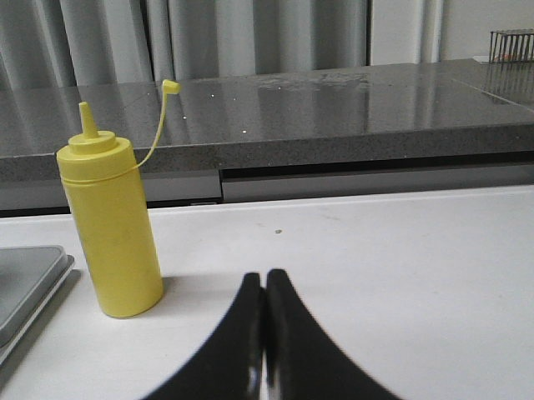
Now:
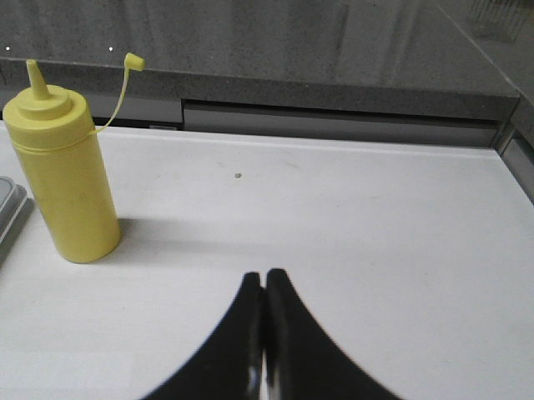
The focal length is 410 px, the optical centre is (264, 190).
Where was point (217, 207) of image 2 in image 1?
[260, 259]
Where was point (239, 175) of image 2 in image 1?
[279, 231]
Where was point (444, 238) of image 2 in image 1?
[513, 264]
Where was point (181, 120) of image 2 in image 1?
[220, 194]
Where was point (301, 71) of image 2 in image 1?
[328, 131]
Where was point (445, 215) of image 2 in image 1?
[509, 243]
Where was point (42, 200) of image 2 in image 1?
[88, 240]
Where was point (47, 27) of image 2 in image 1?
hidden
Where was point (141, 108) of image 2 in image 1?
[182, 186]
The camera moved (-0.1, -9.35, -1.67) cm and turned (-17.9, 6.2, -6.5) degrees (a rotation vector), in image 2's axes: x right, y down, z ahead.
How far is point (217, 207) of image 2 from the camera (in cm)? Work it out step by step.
In image 1: (260, 259)
Lens distortion: small
With the camera's turn undone = (260, 259) rotated by (17.9, -6.2, 6.5) degrees = (215, 127)
Disparity in y = 127 - 207 = -80 px
Pixels from centre = 127 - 190 = -63 px
Depth = (focal length * move down - pixels from centre * move ahead) / disparity = (410 * (-9.35) - (-63) * (-1.67)) / (-80) = (-3833.5 - 105.21) / (-80) = -3938.71 / (-80) = 49.2 cm
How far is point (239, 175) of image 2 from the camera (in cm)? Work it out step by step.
In image 1: (279, 231)
Lens distortion: small
With the camera's turn undone = (279, 231) rotated by (17.9, -6.2, 6.5) degrees = (237, 100)
Disparity in y = 100 - 175 = -75 px
Pixels from centre = 100 - 190 = -90 px
Depth = (focal length * move down - pixels from centre * move ahead) / disparity = (410 * (-9.35) - (-90) * (-1.67)) / (-75) = (-3833.5 - 150.3) / (-75) = -3983.8 / (-75) = 53.1 cm
